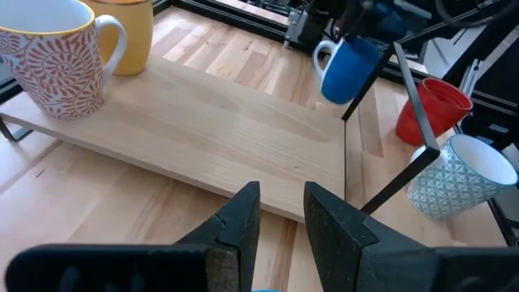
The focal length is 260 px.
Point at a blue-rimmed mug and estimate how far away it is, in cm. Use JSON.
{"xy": [471, 173], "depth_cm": 31.2}
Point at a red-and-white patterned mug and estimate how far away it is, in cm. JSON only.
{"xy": [33, 37], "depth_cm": 21.6}
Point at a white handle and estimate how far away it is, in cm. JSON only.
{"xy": [105, 20], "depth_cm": 27.1}
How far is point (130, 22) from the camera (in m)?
0.31
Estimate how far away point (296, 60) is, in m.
0.63
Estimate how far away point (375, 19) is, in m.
0.38
